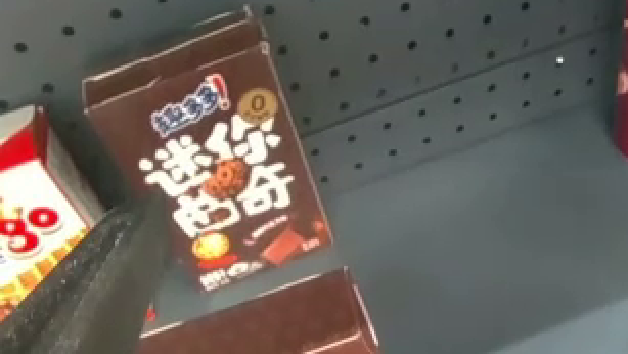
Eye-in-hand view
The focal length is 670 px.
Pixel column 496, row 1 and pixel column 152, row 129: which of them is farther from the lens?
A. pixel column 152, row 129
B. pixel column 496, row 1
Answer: B. pixel column 496, row 1
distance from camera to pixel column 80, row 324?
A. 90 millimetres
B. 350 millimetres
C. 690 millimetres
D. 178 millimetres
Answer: A. 90 millimetres
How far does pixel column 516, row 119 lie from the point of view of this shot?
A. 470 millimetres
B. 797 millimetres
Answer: A. 470 millimetres
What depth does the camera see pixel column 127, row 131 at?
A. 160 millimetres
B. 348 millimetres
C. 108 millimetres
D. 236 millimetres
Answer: B. 348 millimetres
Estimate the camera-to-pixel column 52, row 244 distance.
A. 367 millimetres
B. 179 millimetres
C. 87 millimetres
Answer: A. 367 millimetres
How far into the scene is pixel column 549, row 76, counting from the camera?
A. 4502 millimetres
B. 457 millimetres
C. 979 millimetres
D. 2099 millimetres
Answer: B. 457 millimetres
